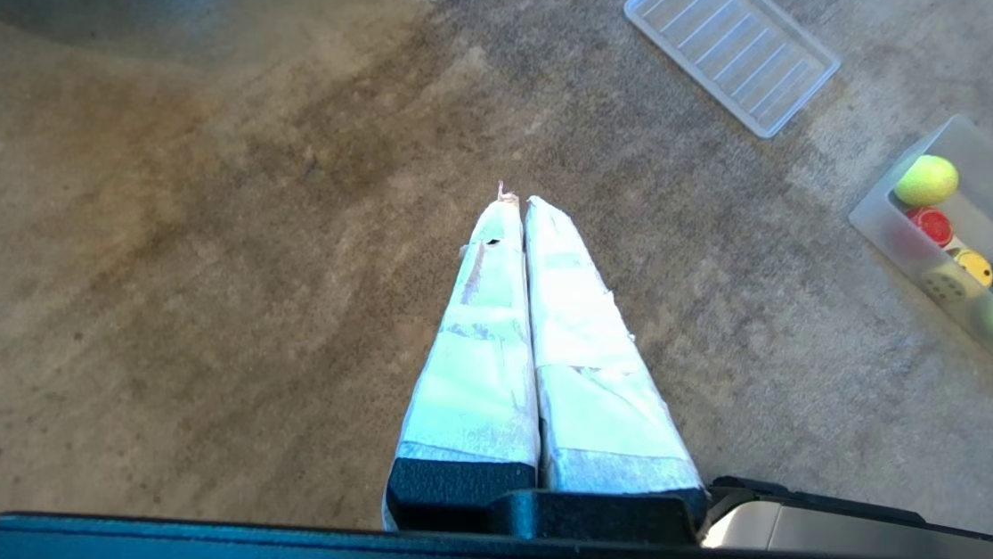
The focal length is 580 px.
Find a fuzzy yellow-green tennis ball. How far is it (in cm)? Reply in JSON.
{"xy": [931, 181], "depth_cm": 72.3}
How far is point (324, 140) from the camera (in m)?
0.723
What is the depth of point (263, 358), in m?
0.646
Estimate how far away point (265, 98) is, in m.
0.730
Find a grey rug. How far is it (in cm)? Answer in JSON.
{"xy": [226, 105], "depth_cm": 72.3}
